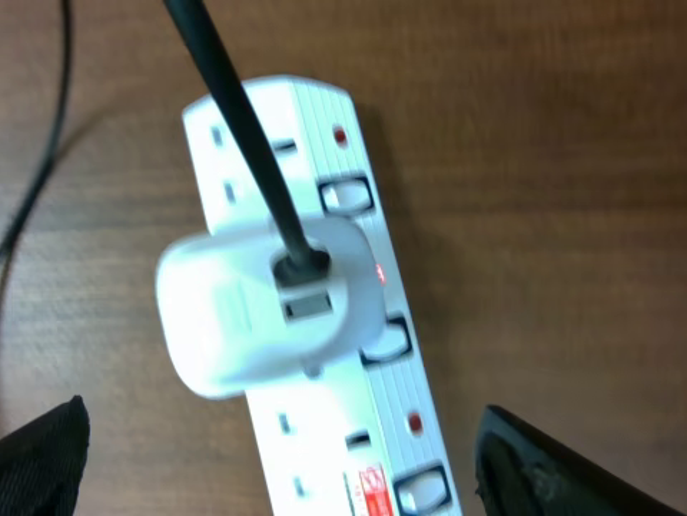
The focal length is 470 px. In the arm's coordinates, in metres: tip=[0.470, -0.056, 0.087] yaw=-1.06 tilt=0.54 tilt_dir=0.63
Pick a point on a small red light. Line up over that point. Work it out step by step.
Small red light: at (415, 422)
Spot straight below the gripper: (296, 376)
Offset right in the picture ≈ 0.042 m
Offset up in the picture ≈ -0.015 m
Picture right, in the arm's axes = (cos(yaw), sin(yaw)) = (cos(-1.06), sin(-1.06)) = (0.489, -0.872)
Picture up, in the arm's axes = (-sin(yaw), cos(yaw)) = (0.872, 0.489)
Move = offset right × picture right + offset up × picture up = 0.042 × (0.489, -0.872) + (-0.015) × (0.872, 0.489) = (0.007, -0.044) m
Goal = tip + move = (0.470, -0.056) + (0.007, -0.044) = (0.477, -0.100) m
Length of the move = √(0.007² + (-0.044)²) = 0.045 m
Lined up to begin with (within 0.02 m)? 0.045 ≥ 0.02, so no
